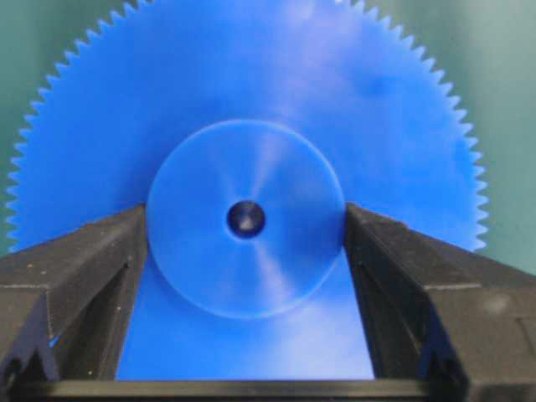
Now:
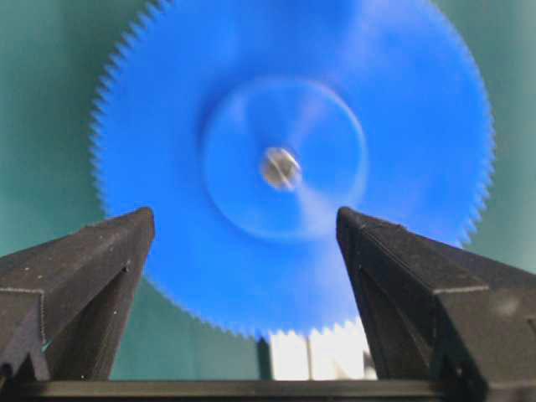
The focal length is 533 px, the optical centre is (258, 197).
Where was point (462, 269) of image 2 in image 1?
on the gripper
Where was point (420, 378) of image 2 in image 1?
on the gripper
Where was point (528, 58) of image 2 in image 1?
out of view
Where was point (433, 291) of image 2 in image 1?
on the gripper
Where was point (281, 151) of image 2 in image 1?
moved
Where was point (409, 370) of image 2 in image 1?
on the gripper
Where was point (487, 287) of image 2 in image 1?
on the gripper
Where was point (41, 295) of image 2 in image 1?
on the gripper
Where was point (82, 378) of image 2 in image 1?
on the gripper
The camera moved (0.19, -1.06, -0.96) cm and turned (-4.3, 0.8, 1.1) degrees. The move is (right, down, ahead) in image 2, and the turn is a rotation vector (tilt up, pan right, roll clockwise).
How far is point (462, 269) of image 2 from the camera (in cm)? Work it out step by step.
Match in image 1: it moves with the camera, so can't triangulate
Depth ~ 10.3 cm
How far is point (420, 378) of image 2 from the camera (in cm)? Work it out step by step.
Match in image 1: it moves with the camera, so can't triangulate
Depth ~ 12.0 cm
